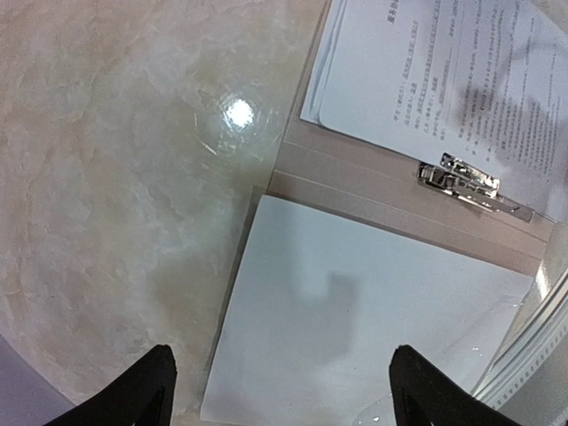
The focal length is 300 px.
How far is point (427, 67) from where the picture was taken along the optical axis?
7.61 inches

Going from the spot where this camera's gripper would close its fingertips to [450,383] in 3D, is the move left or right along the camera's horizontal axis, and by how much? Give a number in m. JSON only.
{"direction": "right", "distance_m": 0.046}

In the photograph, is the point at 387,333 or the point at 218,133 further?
the point at 387,333

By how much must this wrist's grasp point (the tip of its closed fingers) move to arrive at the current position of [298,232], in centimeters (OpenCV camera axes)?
(1.1, -3.7, 11.1)

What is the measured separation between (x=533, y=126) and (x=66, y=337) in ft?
1.56

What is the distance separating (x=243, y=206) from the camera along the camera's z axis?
202 millimetres

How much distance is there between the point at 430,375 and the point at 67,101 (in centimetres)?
25.8

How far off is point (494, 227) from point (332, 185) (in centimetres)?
16.3

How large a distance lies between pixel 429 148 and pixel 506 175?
0.09 metres

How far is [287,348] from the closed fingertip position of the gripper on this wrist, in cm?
14.2

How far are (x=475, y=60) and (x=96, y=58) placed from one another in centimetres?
29.5

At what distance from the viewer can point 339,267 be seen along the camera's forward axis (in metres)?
0.21

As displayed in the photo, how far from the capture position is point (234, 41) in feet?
0.59

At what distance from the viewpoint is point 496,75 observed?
0.20 meters

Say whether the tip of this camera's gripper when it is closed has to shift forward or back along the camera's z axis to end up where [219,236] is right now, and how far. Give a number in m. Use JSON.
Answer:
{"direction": "forward", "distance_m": 0.112}

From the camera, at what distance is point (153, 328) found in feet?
0.70

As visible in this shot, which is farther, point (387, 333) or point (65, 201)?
point (387, 333)

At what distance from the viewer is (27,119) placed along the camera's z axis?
17.1cm

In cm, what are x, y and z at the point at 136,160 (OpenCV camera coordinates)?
(-9.9, -3.3, 18.9)

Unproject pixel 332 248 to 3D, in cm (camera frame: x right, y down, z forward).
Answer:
(3.6, 2.7, 20.9)

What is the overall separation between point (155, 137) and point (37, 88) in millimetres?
115

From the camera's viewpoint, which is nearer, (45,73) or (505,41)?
(45,73)

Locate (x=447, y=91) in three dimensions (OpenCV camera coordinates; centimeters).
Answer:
(12.9, -9.1, 19.8)

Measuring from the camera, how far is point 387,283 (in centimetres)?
22.0

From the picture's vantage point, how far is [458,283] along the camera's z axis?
0.23 meters
